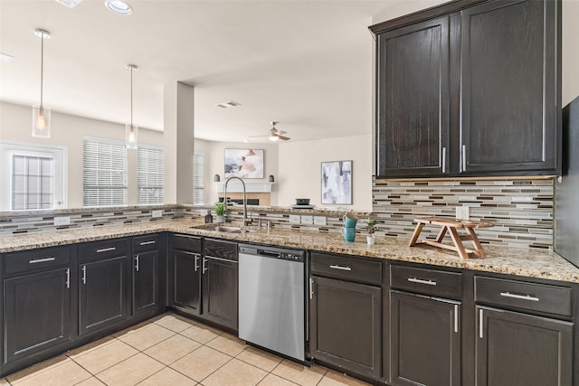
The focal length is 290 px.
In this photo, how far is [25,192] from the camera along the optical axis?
494 centimetres

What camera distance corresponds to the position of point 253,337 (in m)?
2.38

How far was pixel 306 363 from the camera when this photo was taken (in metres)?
2.15

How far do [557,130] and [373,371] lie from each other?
181 centimetres

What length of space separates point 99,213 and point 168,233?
2.56 ft

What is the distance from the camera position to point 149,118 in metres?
5.82

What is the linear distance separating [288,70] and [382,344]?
119 inches

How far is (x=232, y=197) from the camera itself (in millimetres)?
8672

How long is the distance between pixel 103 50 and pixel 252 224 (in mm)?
2342

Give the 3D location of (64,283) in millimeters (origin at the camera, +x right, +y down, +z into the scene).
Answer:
(-1761, 709, 2273)

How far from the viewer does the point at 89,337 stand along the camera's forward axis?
246cm

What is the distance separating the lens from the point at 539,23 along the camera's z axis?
1.69 meters

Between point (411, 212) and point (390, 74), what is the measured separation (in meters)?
1.07

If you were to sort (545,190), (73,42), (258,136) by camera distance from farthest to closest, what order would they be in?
(258,136) > (73,42) > (545,190)

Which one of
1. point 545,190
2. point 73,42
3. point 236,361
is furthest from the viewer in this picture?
point 73,42

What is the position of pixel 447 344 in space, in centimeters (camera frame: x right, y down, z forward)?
(89, 86, 164)

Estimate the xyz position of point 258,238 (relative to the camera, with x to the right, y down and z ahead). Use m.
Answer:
(-0.25, 0.37, 2.35)

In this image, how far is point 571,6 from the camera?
5.32 ft

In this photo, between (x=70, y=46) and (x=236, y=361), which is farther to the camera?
(x=70, y=46)

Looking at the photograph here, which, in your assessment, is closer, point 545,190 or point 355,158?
point 545,190

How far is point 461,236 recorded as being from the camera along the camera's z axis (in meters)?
1.90

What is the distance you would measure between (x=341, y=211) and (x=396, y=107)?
98cm

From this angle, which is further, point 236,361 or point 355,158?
point 355,158
